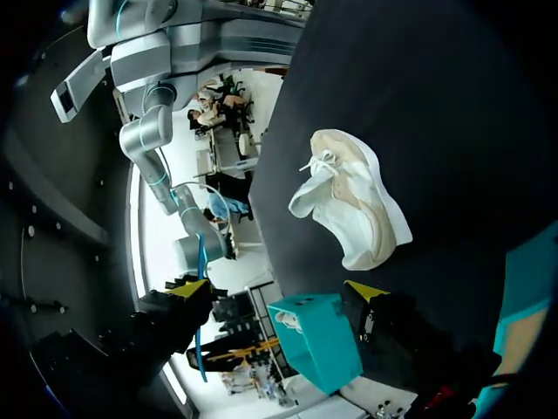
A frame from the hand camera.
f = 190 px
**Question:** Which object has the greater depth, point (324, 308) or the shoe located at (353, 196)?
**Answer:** point (324, 308)

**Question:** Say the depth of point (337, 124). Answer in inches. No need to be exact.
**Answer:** 14

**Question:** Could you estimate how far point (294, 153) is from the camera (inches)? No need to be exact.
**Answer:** 22

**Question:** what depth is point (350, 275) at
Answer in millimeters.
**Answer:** 412

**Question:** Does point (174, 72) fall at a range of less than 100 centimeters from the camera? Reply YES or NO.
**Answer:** YES

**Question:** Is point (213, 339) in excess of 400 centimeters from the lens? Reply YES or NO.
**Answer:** NO

